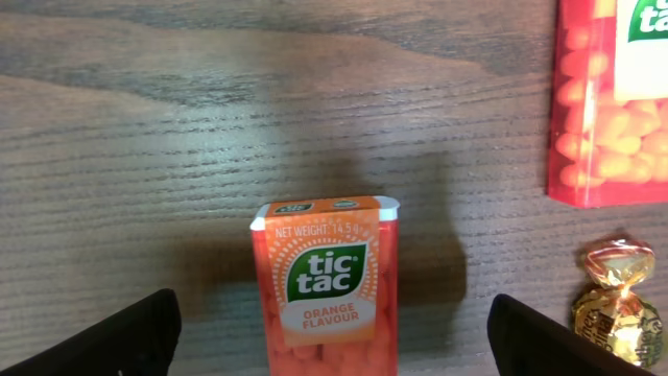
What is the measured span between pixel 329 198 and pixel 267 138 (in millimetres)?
26

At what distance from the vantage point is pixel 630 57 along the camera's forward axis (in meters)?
0.088

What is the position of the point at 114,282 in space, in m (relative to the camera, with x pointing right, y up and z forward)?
(-0.067, -0.029, 0.106)

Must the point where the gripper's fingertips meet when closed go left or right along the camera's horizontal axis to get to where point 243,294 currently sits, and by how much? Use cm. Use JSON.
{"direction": "left", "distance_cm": 2.7}

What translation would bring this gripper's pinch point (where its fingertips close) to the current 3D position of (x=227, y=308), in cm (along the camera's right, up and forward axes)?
(-3.3, -0.3, 1.3)

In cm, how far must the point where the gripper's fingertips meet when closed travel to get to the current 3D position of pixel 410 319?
3.4

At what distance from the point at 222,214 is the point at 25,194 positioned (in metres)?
0.058

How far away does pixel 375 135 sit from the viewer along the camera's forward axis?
10.1cm

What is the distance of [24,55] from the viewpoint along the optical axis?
9.2cm

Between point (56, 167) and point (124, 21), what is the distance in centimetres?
4.7

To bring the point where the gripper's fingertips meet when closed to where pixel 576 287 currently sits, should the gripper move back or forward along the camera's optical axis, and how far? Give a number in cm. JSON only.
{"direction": "forward", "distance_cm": 1.8}

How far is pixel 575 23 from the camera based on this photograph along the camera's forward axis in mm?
92

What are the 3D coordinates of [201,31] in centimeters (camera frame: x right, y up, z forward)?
(-3.5, 4.4, 9.3)

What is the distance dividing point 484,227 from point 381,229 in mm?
42

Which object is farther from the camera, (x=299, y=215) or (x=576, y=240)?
(x=576, y=240)

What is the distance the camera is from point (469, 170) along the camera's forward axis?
0.105 m

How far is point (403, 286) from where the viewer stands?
0.365 ft

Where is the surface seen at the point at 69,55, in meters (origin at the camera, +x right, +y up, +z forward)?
(-0.071, 0.037, 0.093)

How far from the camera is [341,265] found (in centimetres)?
8.8

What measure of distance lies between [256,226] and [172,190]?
3.3 cm

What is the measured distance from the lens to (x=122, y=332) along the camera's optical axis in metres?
0.077

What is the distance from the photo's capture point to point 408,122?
10.1 centimetres

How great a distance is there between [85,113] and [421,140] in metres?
0.098
